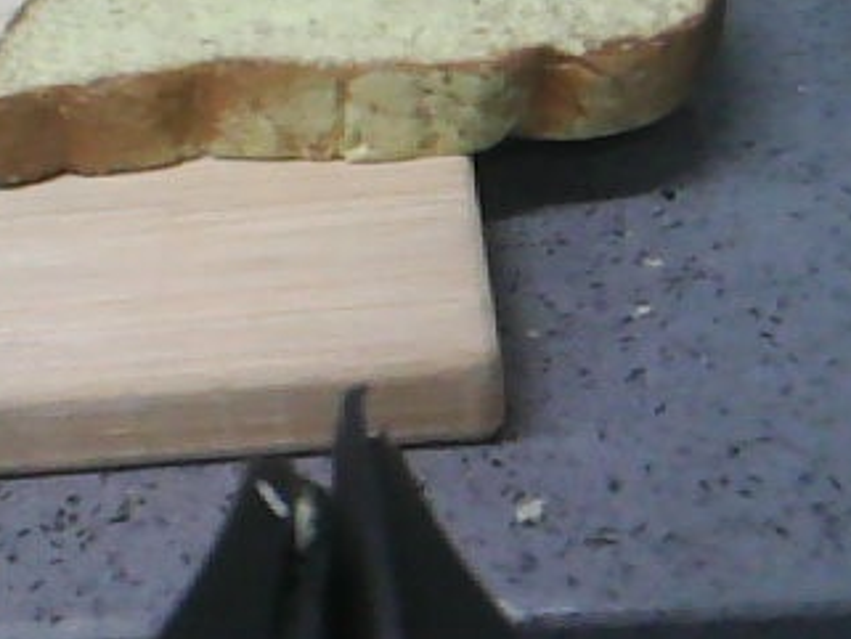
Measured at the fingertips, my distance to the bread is 0.154 m.
